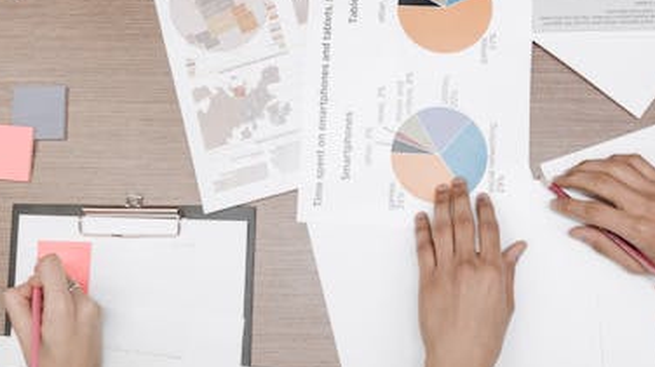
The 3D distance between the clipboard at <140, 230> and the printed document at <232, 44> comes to 7 inches.
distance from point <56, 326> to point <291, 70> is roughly 12 inches
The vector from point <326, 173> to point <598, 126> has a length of 10 inches.
